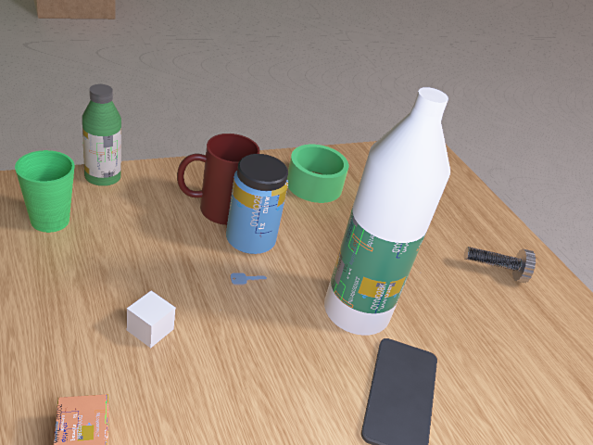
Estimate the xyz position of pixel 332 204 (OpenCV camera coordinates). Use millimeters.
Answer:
(56, -28, 965)

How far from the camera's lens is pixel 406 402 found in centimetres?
69.1

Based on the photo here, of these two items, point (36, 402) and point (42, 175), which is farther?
point (42, 175)

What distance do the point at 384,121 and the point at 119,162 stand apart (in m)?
2.011

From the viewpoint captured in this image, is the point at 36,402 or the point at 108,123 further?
the point at 108,123

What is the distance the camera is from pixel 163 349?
2.286ft

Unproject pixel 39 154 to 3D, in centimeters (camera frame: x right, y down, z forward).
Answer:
(-32.8, -8.7, 79.0)

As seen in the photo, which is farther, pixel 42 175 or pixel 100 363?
pixel 42 175

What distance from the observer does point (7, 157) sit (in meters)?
2.094

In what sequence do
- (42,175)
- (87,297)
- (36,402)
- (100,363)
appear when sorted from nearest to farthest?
(36,402)
(100,363)
(87,297)
(42,175)

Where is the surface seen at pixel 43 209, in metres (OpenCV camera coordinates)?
(-0.318, -0.017, 0.775)

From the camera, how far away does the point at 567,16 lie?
177.01 inches

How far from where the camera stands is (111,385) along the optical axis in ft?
2.134

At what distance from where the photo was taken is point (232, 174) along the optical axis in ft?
2.711

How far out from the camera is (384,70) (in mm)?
3186

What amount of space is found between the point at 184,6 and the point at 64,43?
813mm

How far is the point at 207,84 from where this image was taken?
107.58 inches

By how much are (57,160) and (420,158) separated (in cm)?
46.9

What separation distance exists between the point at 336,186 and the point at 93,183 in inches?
14.25

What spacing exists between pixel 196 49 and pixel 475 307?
8.040ft

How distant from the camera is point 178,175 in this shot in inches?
33.56

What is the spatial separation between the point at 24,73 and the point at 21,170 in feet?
6.526

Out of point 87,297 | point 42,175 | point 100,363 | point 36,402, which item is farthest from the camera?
point 42,175
